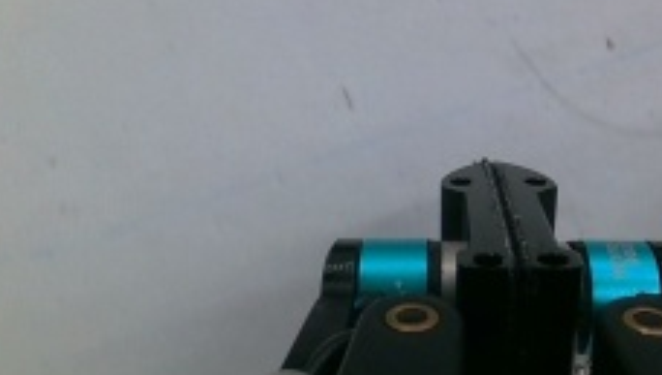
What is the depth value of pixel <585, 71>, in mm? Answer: 142 mm, roughly.
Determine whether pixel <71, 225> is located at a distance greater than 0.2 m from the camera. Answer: no
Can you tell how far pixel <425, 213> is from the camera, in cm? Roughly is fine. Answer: Close to 12 cm.
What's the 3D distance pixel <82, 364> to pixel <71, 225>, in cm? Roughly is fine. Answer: roughly 3 cm
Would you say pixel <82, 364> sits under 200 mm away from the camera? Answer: yes
